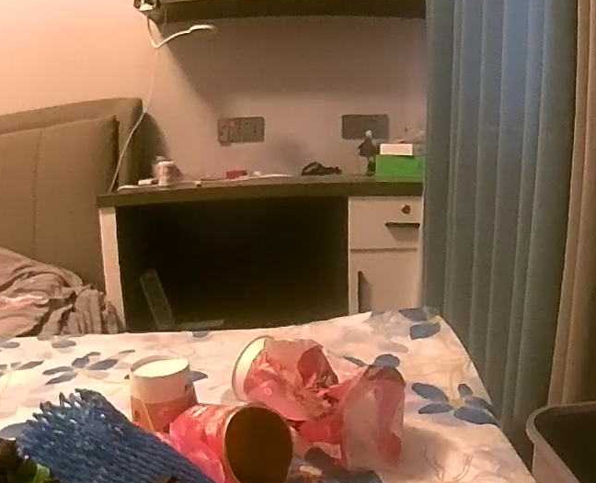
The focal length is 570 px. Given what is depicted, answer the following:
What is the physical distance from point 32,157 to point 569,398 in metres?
1.882

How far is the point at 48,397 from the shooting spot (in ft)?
1.966

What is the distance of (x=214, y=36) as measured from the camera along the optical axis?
6.722 ft

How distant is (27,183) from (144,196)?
611 mm

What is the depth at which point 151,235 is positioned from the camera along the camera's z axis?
74.16 inches

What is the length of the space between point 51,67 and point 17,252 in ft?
2.453

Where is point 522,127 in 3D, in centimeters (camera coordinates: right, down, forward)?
(32.4, -17.8, 78.6)

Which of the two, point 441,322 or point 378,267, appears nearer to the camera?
point 441,322

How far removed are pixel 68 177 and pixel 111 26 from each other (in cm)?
63.4

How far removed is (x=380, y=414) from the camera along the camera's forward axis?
17.32 inches

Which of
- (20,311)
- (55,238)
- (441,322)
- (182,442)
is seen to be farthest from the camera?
(55,238)

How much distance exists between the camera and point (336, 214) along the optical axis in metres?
1.633

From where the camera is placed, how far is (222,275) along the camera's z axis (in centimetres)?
191.1

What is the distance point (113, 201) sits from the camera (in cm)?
157.1

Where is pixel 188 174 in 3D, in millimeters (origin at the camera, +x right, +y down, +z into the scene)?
(-419, -255, 2120)

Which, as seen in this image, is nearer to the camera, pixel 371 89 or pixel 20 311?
pixel 20 311

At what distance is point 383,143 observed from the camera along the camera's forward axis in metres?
1.904

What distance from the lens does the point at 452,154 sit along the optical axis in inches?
48.32

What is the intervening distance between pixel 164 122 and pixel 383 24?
89.1 centimetres

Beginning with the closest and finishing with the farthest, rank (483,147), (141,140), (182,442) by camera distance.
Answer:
(182,442), (483,147), (141,140)

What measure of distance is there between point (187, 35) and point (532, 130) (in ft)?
5.417

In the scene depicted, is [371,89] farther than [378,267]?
Yes

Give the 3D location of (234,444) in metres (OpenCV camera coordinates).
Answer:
(-0.050, 0.143, 0.389)
